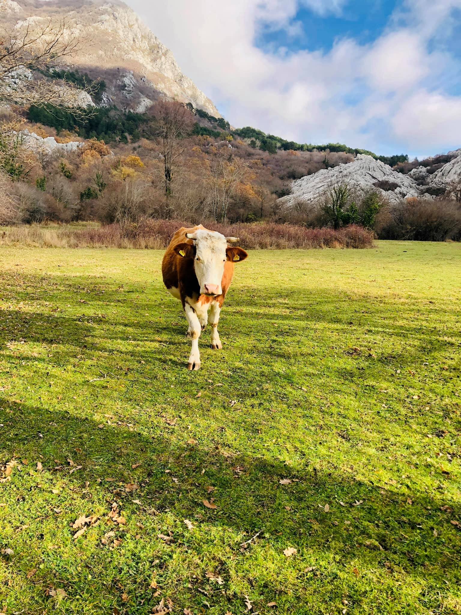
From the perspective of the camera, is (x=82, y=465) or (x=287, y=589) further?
(x=82, y=465)

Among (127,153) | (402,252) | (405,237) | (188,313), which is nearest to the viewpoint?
(188,313)

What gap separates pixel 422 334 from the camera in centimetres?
780

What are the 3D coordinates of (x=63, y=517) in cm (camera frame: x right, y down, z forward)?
(-133, 167, 268)

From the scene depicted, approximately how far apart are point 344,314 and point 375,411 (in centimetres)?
508

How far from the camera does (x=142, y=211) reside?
3350 cm

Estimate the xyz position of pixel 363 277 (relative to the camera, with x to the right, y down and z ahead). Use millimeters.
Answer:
(6160, -1385, 15562)

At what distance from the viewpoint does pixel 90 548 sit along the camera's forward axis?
2.44 meters

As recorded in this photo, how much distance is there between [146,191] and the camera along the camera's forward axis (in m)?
35.8

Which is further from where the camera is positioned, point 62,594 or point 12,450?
point 12,450

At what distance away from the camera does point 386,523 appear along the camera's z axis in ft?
9.23

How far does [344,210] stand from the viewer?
39188 mm

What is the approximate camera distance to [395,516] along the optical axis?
2.89 metres

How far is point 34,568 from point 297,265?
1814 centimetres

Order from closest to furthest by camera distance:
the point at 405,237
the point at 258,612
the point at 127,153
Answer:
the point at 258,612 → the point at 405,237 → the point at 127,153

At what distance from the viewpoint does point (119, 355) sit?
19.9 feet

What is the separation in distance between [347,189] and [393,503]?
4182 cm

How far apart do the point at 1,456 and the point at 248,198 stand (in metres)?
48.3

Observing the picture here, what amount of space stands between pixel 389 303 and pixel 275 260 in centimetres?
1156

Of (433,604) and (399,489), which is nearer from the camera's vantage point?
(433,604)

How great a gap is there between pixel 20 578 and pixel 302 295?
10557 mm

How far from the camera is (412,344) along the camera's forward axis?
7207 mm

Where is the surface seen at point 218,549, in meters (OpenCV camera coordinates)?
(-0.09, 1.80, 2.50)
